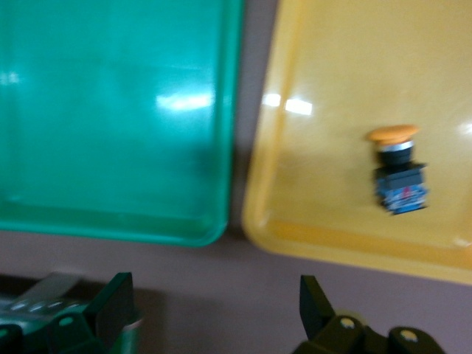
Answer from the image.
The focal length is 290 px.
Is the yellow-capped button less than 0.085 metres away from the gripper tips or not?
no
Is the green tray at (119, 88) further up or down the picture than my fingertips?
up
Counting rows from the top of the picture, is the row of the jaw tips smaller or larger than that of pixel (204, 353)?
smaller
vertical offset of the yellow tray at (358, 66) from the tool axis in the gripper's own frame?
up: 0.151 metres
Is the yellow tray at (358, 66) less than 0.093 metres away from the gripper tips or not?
no
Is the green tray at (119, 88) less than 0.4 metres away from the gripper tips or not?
yes
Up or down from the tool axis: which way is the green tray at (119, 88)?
up
